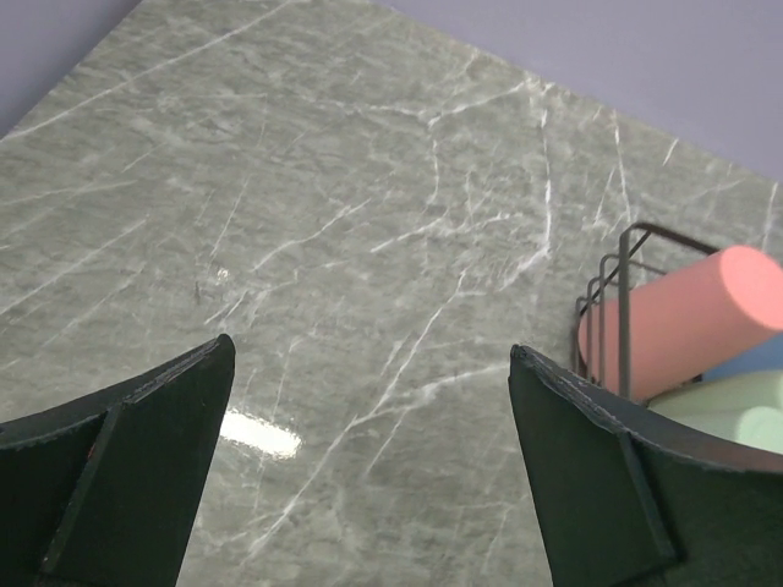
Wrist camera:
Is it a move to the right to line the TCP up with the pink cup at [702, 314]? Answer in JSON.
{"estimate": true}
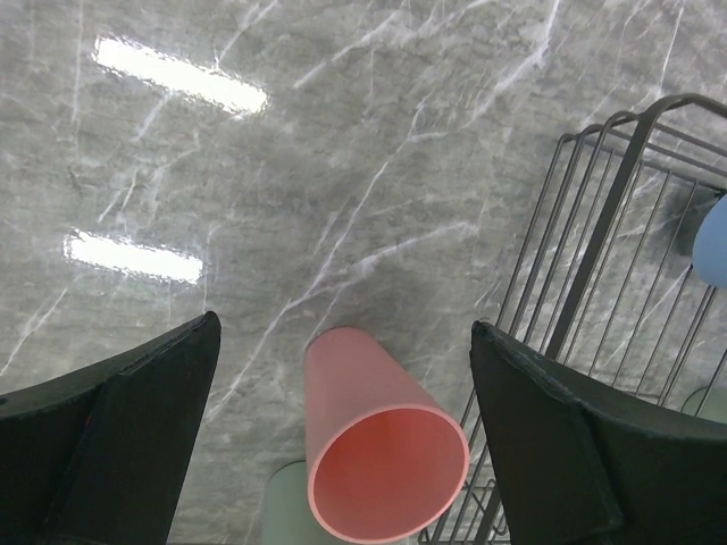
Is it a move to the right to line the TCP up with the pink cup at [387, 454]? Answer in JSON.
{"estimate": true}
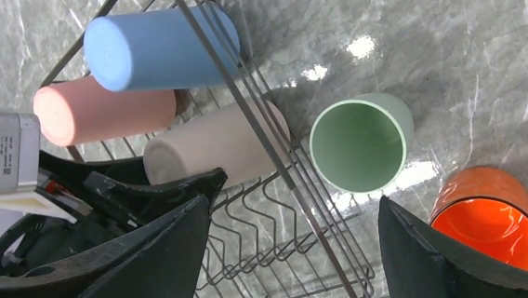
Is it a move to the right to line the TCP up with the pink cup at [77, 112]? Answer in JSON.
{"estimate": false}
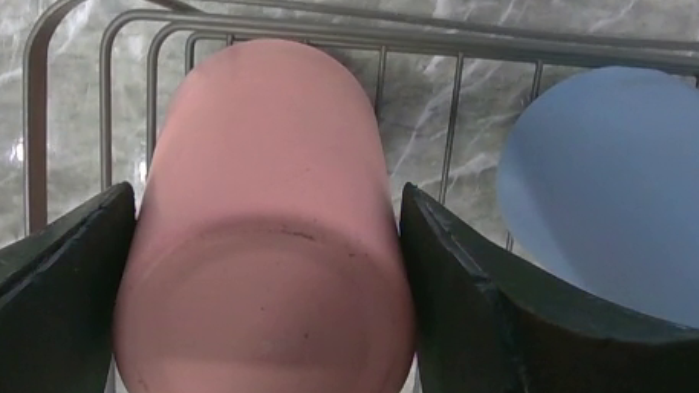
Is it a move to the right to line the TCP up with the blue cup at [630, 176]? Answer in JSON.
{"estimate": true}
